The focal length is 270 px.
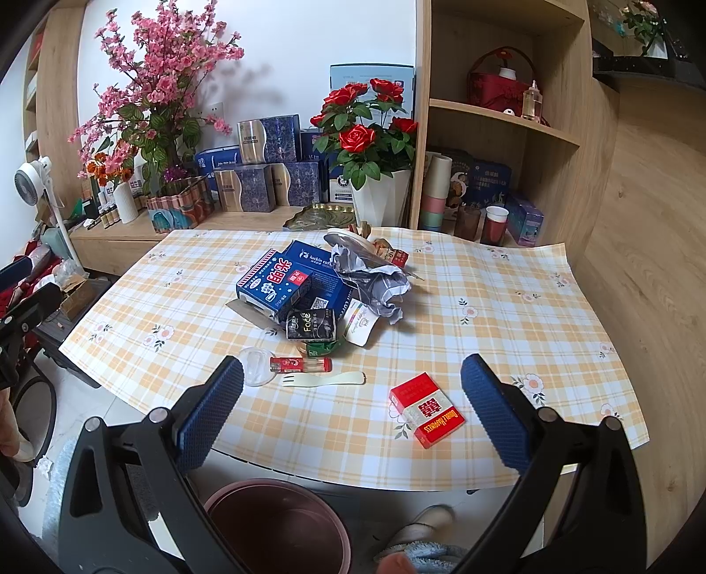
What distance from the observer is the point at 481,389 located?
0.09 m

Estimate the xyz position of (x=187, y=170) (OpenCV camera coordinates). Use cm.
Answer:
(-69.6, -47.4, 91.7)

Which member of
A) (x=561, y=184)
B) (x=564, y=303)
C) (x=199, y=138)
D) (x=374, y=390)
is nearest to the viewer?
(x=374, y=390)

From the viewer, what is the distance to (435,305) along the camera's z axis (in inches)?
18.75

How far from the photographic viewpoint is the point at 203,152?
0.91 meters

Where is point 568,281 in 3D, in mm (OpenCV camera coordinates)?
(553, -4, 542)

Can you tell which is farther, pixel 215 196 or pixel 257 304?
pixel 215 196

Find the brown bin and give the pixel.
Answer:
[282, 525]

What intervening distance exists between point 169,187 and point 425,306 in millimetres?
1046

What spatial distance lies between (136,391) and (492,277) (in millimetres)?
722

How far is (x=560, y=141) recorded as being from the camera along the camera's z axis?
0.51m

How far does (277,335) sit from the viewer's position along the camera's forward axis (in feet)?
1.38

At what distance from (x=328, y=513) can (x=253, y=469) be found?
0.44 metres

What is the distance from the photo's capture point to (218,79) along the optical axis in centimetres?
77.6

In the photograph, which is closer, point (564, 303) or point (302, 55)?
point (564, 303)

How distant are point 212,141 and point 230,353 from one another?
101.6cm

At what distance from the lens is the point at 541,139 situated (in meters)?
0.61

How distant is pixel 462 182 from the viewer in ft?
2.49
